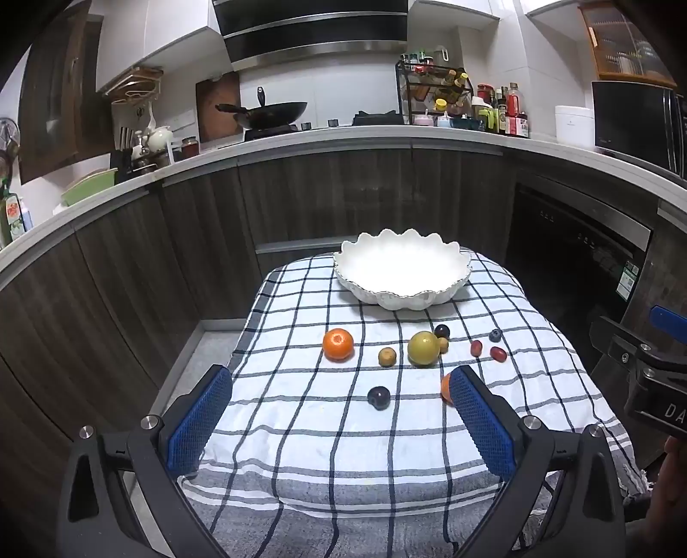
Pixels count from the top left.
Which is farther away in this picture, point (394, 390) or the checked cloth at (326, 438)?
point (394, 390)
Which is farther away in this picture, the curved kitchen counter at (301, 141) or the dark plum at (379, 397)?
the curved kitchen counter
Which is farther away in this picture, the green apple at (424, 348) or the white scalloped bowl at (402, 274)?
the white scalloped bowl
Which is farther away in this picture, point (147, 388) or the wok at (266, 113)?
the wok at (266, 113)
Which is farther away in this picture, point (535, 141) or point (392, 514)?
point (535, 141)
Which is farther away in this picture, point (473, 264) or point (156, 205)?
point (156, 205)
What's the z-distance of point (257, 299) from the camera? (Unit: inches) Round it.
about 21 in
